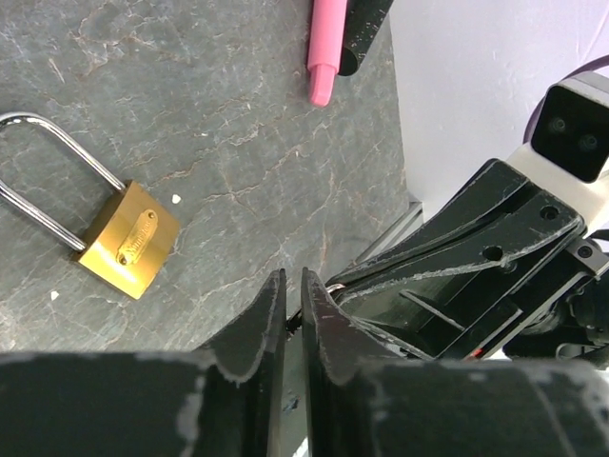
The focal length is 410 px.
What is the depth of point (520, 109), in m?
0.605
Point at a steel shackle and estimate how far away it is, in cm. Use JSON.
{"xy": [11, 118], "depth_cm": 19.4}
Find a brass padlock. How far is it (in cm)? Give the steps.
Location: (123, 248)
Endpoints: (49, 229), (98, 162)
Apparent span = sqrt((98 - 49)**2 + (229 - 162)**2) = 83 px
True span ~ 4.5 cm
Distance = focal length * true span / apparent span = 410 * 4.5 / 83 = 22.2 cm
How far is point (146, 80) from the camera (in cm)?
26.2
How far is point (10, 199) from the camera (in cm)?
19.3
